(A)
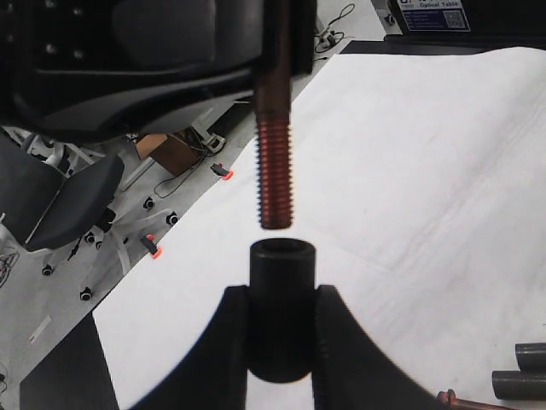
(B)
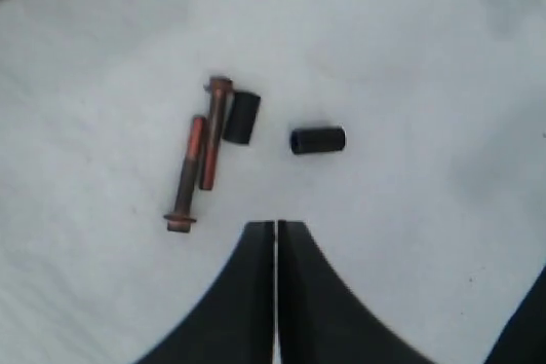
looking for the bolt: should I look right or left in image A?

Right.

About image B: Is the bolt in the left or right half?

Left.

